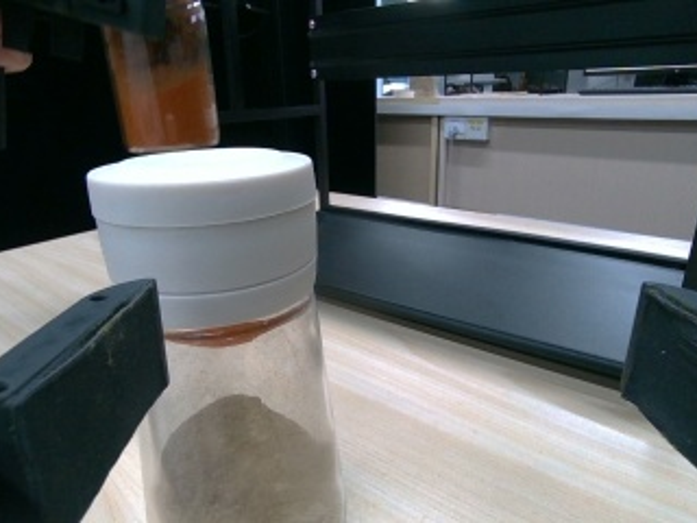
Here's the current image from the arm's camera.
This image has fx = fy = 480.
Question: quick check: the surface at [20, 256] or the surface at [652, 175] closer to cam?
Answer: The surface at [20, 256].

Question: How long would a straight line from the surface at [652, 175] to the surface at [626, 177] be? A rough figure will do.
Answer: 7 cm.

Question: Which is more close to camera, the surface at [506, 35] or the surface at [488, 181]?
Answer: The surface at [506, 35].

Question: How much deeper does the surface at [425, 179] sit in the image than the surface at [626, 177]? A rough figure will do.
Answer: 36 cm.

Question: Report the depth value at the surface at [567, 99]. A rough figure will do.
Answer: 154 cm.

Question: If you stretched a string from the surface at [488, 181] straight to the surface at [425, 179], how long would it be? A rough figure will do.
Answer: 24 cm.

